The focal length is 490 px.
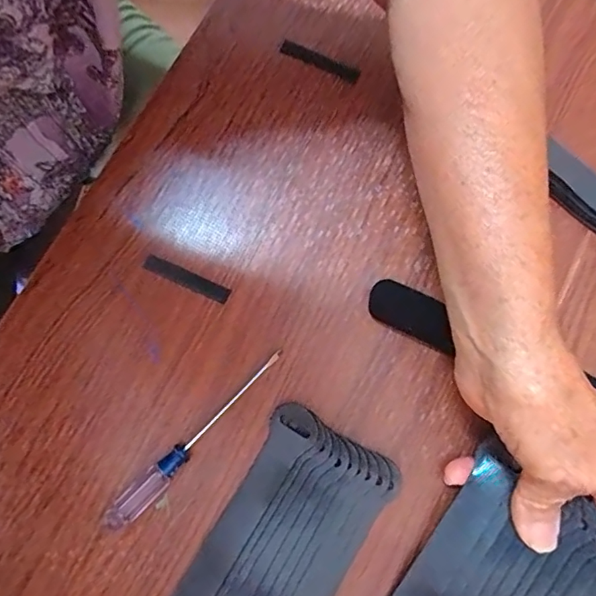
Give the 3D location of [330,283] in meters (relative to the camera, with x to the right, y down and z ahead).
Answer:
(0.020, -0.009, 0.295)

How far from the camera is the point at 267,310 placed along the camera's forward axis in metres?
0.29

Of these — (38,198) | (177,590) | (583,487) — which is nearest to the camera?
(583,487)

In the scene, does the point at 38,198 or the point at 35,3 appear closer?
the point at 35,3

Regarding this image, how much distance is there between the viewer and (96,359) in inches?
11.15

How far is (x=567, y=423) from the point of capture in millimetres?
204

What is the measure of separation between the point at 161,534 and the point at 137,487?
1.22 inches

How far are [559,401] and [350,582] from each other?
0.15m

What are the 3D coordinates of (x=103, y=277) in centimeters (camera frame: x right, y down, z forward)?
(-11.6, -1.2, 29.0)

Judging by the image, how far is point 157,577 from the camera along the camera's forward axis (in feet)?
0.86

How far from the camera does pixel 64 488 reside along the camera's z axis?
268 mm

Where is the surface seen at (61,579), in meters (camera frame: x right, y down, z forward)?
(-0.128, 0.153, 0.263)

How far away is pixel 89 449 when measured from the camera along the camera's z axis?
0.27m

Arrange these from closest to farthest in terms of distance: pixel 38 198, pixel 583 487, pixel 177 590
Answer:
pixel 583 487
pixel 177 590
pixel 38 198

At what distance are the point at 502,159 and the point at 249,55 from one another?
0.619 ft

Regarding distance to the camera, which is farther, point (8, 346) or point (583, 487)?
point (8, 346)

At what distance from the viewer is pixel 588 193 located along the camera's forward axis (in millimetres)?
296

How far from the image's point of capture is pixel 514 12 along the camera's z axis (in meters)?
0.22

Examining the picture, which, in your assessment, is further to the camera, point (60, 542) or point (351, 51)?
point (351, 51)

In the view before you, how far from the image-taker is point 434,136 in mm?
232

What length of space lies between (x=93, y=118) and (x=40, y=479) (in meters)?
0.21

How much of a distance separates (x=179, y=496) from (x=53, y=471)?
7.1 cm

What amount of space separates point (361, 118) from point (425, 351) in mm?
155
